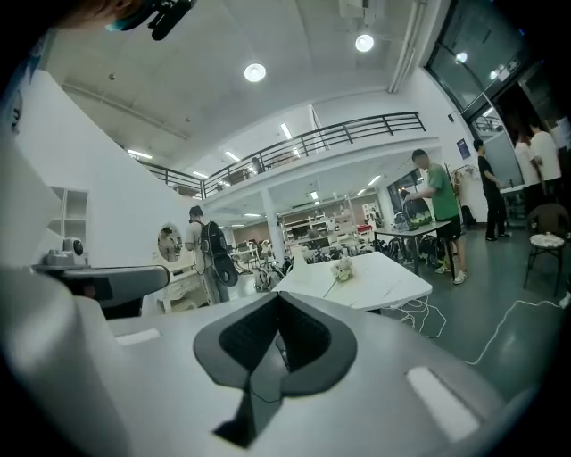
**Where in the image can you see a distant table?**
x=384, y=286

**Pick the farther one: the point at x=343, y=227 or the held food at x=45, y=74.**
No held food in this image.

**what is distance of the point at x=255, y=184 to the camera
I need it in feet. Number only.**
12

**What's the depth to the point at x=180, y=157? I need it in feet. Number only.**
16

